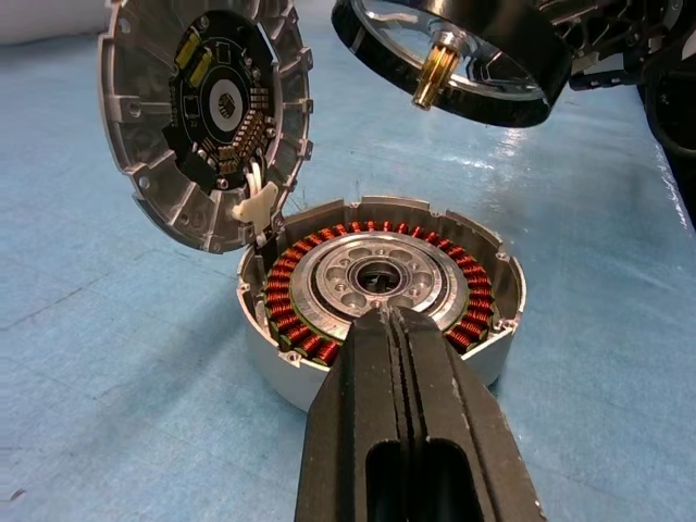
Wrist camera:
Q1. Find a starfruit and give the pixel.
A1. No starfruit in this image.

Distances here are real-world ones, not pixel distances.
Q2. How far off is the spot at x=427, y=312 from the spot at x=414, y=338?
A2. 2.2 inches.

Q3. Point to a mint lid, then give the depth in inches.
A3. No mint lid visible.

Q4. lid visible? Yes or no?
A4. Yes.

